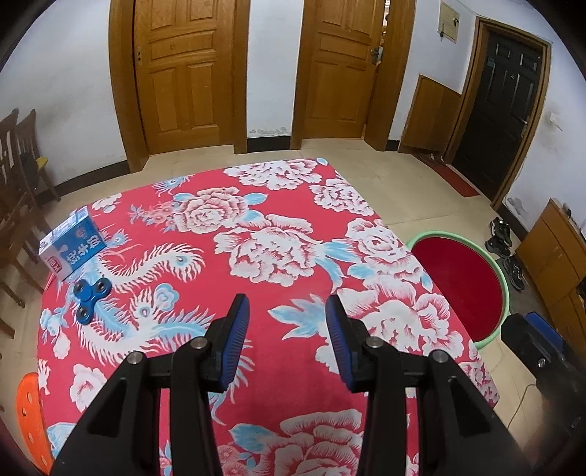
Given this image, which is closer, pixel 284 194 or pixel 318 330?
pixel 318 330

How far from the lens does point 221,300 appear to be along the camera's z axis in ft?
0.751

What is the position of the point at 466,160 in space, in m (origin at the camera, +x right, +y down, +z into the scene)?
(2.068, -0.958, 1.903)

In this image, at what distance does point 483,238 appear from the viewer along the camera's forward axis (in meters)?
1.218

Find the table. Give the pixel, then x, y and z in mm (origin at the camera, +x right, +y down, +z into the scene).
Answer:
[293,256], at (4, 18, 277)

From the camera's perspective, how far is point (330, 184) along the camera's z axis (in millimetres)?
401

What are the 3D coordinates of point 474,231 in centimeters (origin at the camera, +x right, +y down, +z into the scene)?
(138.1, -8.3, 126.5)

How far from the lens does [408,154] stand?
2050mm

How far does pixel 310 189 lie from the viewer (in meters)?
0.383

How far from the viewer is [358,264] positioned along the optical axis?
0.903ft

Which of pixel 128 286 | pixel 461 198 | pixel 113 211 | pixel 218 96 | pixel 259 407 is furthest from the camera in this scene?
pixel 461 198

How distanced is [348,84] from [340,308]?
2213 mm

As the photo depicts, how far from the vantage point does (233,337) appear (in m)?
0.088

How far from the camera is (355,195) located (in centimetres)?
38.4

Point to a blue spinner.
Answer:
(90,298)

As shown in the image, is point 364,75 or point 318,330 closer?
point 318,330

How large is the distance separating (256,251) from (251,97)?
1.516 m

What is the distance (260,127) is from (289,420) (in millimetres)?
1762

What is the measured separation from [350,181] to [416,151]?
1263 mm

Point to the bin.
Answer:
(501, 279)
